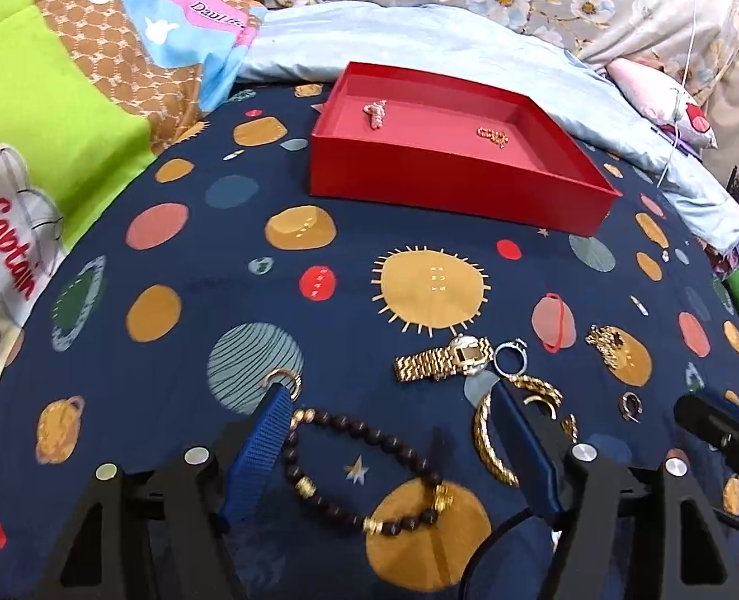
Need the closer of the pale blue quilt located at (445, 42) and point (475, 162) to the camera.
point (475, 162)
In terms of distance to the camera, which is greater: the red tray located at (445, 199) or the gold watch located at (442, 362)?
red tray
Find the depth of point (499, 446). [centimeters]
14.5
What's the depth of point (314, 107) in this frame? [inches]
13.7
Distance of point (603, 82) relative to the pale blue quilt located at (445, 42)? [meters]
0.696
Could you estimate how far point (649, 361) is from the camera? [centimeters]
18.2
